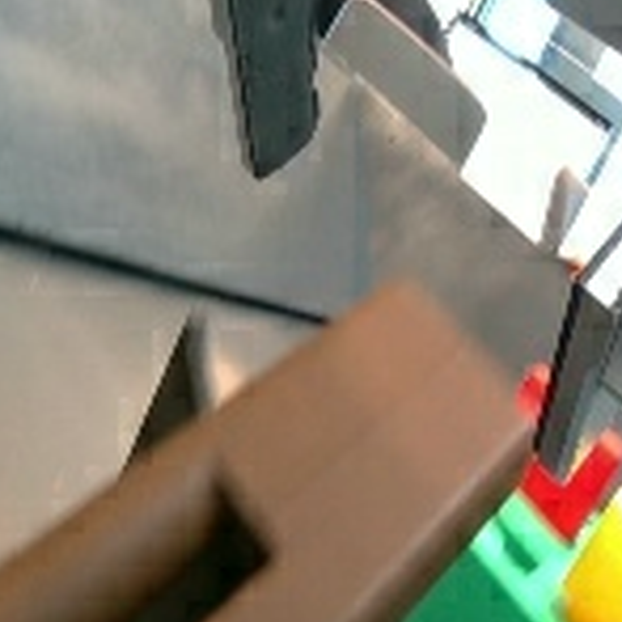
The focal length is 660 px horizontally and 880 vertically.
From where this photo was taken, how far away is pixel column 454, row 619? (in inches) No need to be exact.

11 in

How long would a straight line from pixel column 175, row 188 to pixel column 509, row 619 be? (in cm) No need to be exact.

29 cm

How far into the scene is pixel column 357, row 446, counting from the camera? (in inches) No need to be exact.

7 in

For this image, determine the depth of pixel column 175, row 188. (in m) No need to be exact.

0.45 m

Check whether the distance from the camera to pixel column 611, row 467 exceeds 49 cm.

No

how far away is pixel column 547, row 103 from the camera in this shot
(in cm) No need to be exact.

246 cm

